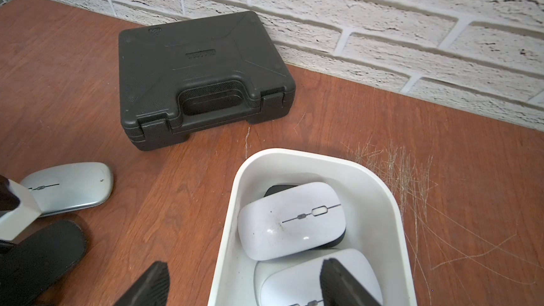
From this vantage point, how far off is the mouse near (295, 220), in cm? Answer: From the lens, the mouse near (295, 220) is about 21.1 centimeters away.
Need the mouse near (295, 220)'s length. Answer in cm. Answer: Taking its longest dimension, the mouse near (295, 220) measures about 10.8 centimeters.
